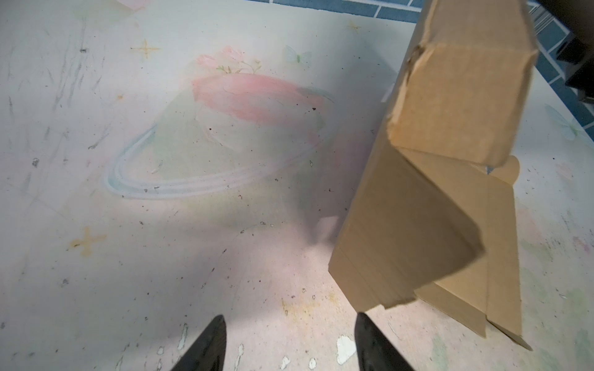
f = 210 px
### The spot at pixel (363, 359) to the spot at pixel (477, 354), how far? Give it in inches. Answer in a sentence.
In the real scene, the spot at pixel (363, 359) and the spot at pixel (477, 354) are separated by 8.8 in, point to point.

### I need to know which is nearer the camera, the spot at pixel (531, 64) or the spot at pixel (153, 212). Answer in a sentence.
Looking at the spot at pixel (531, 64) and the spot at pixel (153, 212), what sits nearer the lens is the spot at pixel (531, 64).

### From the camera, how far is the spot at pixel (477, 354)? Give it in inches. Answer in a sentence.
The depth of the spot at pixel (477, 354) is 8.3 in.

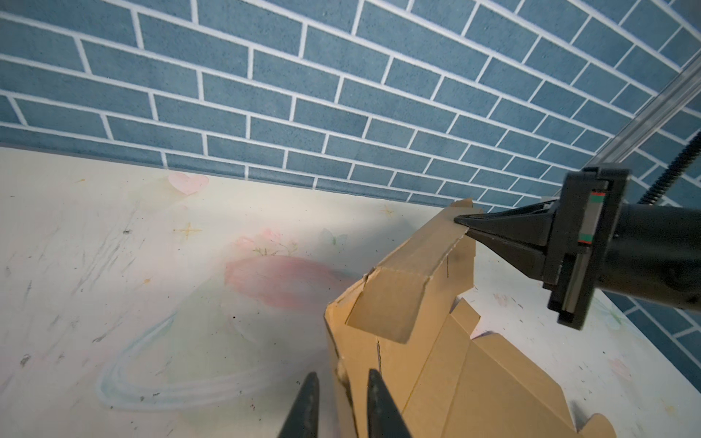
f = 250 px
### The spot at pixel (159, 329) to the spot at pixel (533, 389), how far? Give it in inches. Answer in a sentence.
In the real scene, the spot at pixel (159, 329) and the spot at pixel (533, 389) are separated by 16.9 in, point to point.

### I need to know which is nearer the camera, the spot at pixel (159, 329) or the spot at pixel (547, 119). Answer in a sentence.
Looking at the spot at pixel (159, 329) and the spot at pixel (547, 119), what sits nearer the lens is the spot at pixel (159, 329).

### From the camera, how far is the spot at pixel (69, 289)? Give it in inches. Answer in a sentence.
The depth of the spot at pixel (69, 289) is 9.2 in.

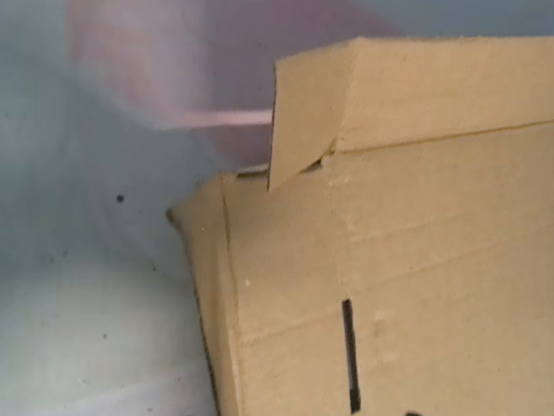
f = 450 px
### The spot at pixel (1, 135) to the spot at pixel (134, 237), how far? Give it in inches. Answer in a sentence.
In the real scene, the spot at pixel (1, 135) and the spot at pixel (134, 237) are separated by 1.8 in, point to point.

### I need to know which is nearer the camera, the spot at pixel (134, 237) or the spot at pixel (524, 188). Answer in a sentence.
Looking at the spot at pixel (134, 237) and the spot at pixel (524, 188), what sits nearer the lens is the spot at pixel (134, 237).

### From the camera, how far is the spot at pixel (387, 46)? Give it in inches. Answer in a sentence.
The depth of the spot at pixel (387, 46) is 5.3 in.

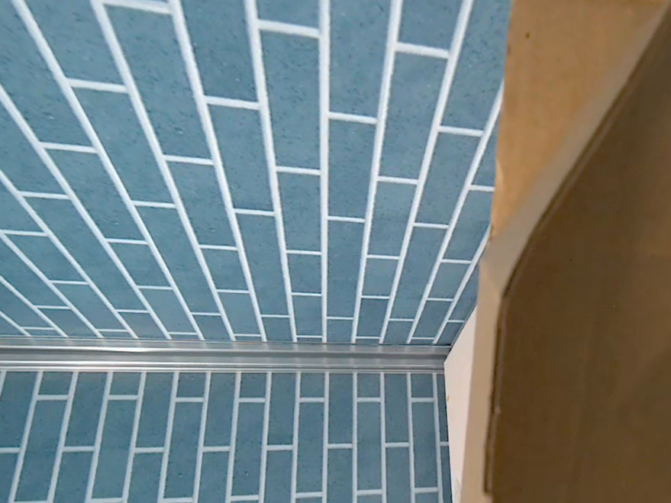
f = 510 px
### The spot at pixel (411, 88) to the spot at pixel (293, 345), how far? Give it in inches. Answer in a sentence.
In the real scene, the spot at pixel (411, 88) and the spot at pixel (293, 345) are separated by 18.7 in, point to point.

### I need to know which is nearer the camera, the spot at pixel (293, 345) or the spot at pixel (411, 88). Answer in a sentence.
Looking at the spot at pixel (293, 345) and the spot at pixel (411, 88), what sits nearer the lens is the spot at pixel (411, 88).

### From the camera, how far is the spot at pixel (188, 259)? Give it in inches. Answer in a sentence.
The depth of the spot at pixel (188, 259) is 23.5 in.

